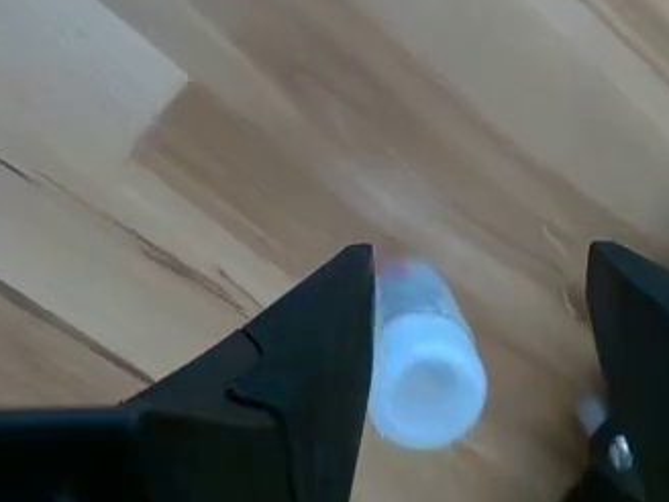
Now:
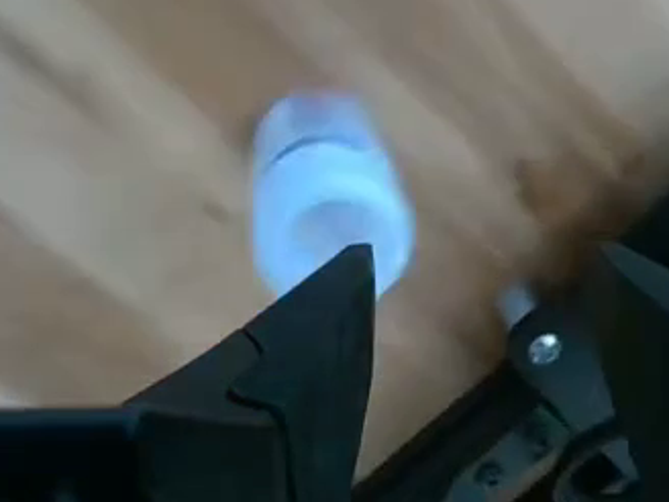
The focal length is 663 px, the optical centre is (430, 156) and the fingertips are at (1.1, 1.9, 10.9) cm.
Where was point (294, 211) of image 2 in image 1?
[397, 369]
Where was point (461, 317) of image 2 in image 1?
[546, 431]
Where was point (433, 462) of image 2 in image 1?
out of view
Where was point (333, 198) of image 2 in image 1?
[423, 358]
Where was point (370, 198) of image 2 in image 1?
[448, 352]
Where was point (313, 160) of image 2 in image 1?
[403, 327]
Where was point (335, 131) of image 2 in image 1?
[417, 296]
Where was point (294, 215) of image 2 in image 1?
[397, 373]
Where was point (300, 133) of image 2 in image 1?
[392, 305]
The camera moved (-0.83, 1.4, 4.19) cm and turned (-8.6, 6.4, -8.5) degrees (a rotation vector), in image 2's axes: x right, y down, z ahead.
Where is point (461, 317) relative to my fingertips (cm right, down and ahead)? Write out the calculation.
Same point in image 1: (546, 431)
Lens distortion: small
Without the rotation = (546, 431) rotated by (8.6, -6.4, 8.5) degrees = (435, 326)
Disparity in x = 435 − 461 = -26 px
Pixels from centre = 435 − 430 = 5 px
Depth = (focal length × move right − pixels from centre × move ahead) / disparity = (663 × (-0.83) − 5 × 4.19) / (-26) = (-550.29 − 20.95) / (-26) = -571.24 / (-26) = 22.0 cm
Right of the camera = (x − centre x) × depth / focal length = (461 − 430) × 22.0 / 663 = 1.0 cm
Down from the camera = (y − centre y) × depth / focal length = (317 − 156) × 22.0 / 663 = 5.3 cm
From the fingertips = (right, down, depth) − fingertips = (1.0, 5.3, 22.0) − (1.1, 1.9, 10.9) = (-0.1, 3.4, 11.1) cm
If I closed now, would that point be between the fingertips? no
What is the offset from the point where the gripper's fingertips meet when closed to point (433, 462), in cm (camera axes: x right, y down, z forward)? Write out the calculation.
Same point in image 1: out of view, so can't triangulate
Estimated depth ≈ 22.2 cm
Right of the camera = (x − centre x) × depth / focal length = (433 − 430) × 22.2 / 663 = 0.1 cm
Down from the camera = (y − centre y) × depth / focal length = (462 − 156) × 22.2 / 663 = 10.2 cm
From the fingertips = (right, down, depth) − fingertips = (0.1, 10.2, 22.2) − (1.1, 1.9, 10.9) = (-1.0, 8.3, 11.3) cm
If I closed now, would that point be between the fingertips? no
